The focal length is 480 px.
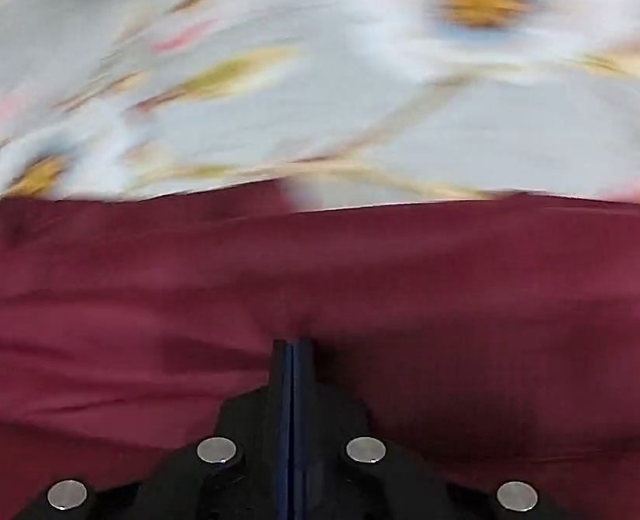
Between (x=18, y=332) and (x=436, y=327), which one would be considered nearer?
(x=436, y=327)

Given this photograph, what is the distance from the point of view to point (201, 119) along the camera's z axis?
0.271 meters

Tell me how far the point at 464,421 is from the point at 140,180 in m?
0.226

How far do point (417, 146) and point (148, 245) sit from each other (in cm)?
12.0

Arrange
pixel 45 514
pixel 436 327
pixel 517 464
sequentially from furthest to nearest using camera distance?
1. pixel 436 327
2. pixel 517 464
3. pixel 45 514

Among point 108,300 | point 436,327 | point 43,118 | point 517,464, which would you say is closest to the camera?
point 517,464

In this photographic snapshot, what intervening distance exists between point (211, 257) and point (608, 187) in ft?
0.500

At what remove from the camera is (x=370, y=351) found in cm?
12.7

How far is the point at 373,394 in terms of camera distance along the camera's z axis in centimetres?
12.1

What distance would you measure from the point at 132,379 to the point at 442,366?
97 mm

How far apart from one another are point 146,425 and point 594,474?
0.126m

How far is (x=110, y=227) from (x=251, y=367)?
106 mm

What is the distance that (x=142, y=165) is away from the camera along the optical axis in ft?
0.896

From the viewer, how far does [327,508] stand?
2.76 inches

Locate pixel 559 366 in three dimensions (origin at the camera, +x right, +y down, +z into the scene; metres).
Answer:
(0.061, 0.028, 0.111)

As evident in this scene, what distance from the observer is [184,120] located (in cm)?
27.7

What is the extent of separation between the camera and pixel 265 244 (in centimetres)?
15.3

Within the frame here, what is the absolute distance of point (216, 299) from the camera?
14.8cm

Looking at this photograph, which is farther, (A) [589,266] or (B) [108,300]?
(B) [108,300]

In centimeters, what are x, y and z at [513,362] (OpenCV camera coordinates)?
(4.9, 2.6, 11.5)

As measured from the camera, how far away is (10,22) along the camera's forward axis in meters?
0.424

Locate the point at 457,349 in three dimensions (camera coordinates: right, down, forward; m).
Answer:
(0.036, 0.023, 0.120)
